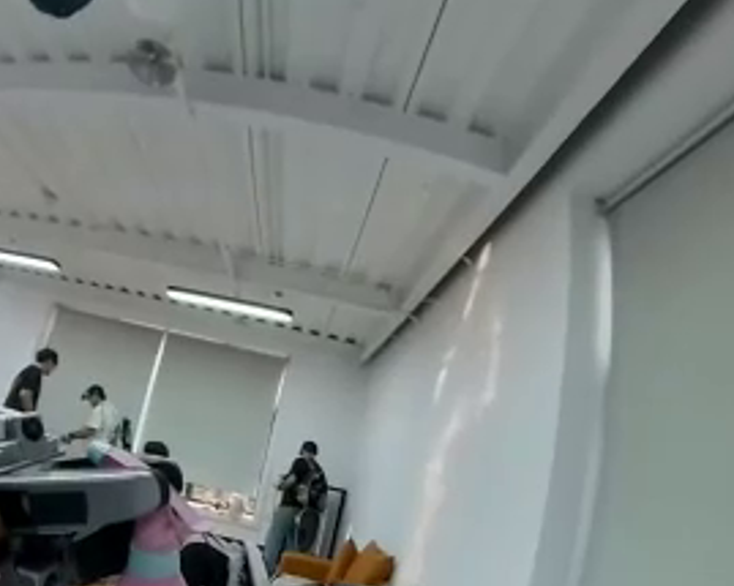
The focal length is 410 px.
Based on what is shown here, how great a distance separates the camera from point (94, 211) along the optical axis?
9.444ft

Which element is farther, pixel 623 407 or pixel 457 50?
pixel 457 50

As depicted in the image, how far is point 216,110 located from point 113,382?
3.08m

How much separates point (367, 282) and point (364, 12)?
2.17m

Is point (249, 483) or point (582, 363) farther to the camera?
point (249, 483)

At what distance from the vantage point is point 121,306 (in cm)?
374.6

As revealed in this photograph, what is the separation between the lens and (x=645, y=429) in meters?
1.07

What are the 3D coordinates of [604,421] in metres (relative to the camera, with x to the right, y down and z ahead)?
(0.814, 0.403, 1.258)

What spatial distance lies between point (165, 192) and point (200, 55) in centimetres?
119.5

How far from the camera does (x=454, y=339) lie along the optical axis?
2407 mm

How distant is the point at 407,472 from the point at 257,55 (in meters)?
2.39

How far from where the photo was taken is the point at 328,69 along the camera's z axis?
5.323 ft

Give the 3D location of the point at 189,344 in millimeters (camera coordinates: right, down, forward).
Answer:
(-1742, 469, 3819)

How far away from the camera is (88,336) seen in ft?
11.90

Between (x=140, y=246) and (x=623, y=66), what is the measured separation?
328.3 centimetres

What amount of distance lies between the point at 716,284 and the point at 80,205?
144.73 inches

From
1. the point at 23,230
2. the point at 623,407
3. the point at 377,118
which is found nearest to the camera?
the point at 623,407

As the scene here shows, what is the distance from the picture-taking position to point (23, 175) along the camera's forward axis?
8.057ft

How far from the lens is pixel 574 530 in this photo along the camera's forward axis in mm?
1127

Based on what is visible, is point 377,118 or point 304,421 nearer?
point 377,118

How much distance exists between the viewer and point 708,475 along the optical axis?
807 millimetres

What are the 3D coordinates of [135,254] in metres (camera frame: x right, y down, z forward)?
(-1.863, -0.369, 3.102)

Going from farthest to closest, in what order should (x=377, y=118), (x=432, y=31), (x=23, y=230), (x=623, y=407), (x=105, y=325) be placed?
(x=105, y=325) > (x=23, y=230) > (x=377, y=118) > (x=432, y=31) > (x=623, y=407)
